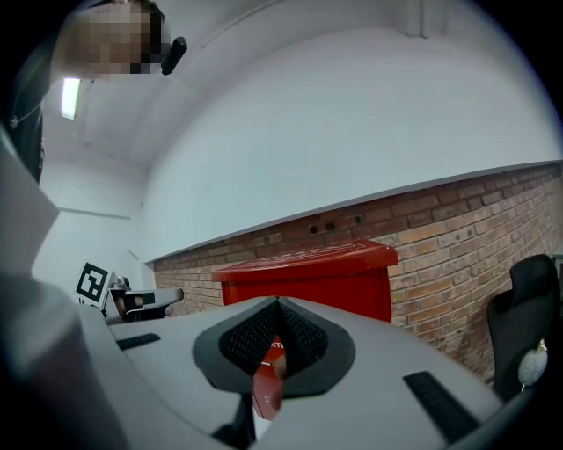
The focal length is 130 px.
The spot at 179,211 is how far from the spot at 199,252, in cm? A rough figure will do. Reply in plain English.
approx 36 cm
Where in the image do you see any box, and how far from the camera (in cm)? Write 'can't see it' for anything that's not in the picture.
312,276, 20 cm
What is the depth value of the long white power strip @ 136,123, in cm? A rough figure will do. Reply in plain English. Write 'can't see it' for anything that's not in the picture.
can't see it
